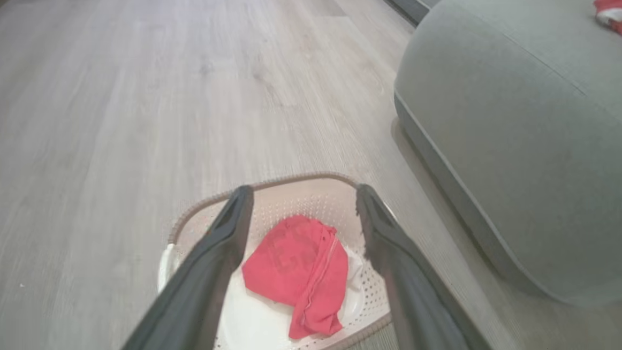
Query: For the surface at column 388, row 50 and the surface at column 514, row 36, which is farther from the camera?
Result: surface at column 388, row 50
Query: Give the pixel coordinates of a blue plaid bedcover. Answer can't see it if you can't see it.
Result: can't see it
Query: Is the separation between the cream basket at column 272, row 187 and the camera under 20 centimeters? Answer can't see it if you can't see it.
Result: Nope
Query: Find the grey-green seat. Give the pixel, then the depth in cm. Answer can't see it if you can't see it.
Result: column 507, row 83, 36.8 centimeters
